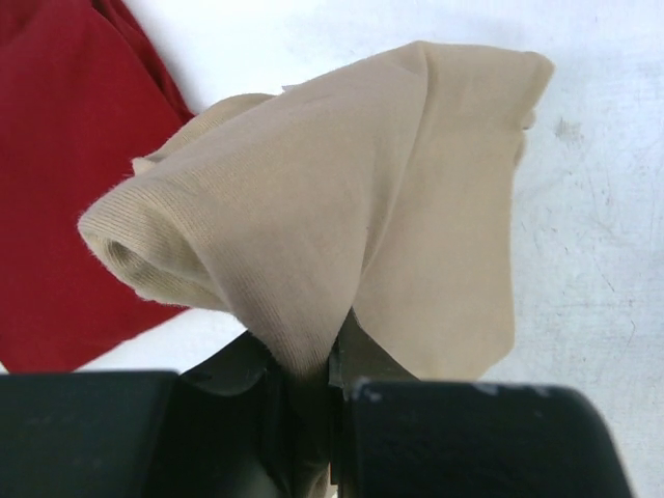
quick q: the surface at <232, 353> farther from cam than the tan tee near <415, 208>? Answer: No.
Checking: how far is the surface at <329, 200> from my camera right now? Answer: ~12 centimetres.
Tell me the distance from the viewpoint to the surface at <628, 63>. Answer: ~25 centimetres.
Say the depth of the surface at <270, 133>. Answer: ~11 centimetres.
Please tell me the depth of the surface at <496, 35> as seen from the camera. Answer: ~25 centimetres.
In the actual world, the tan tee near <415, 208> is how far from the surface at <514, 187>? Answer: ~8 centimetres.
